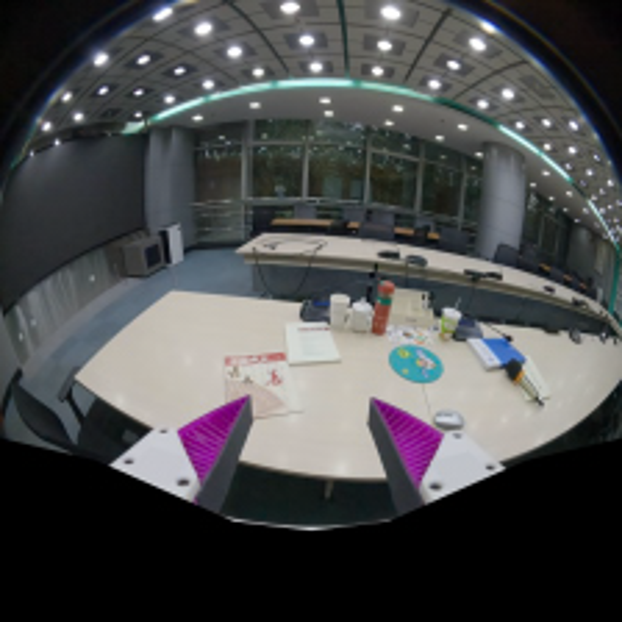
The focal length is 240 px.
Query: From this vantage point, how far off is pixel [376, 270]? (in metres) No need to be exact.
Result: About 2.10 metres
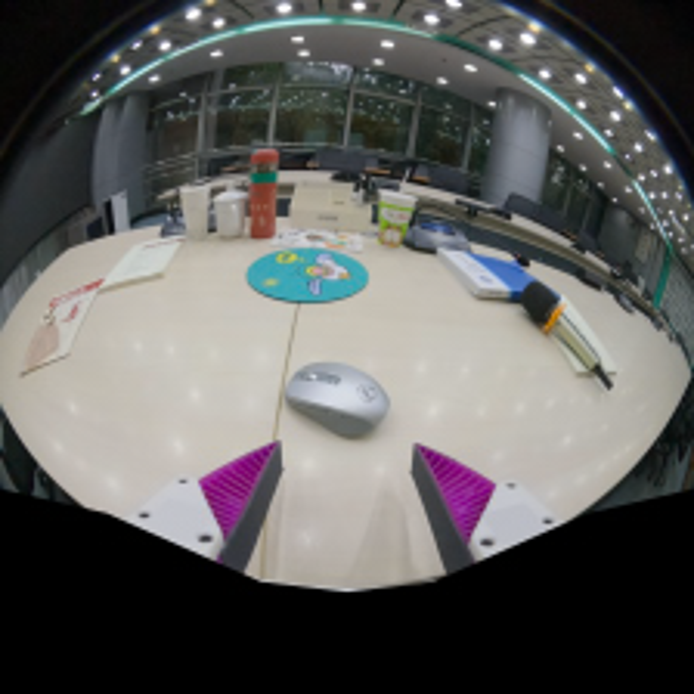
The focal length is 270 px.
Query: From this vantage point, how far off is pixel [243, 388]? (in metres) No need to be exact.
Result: About 0.27 metres
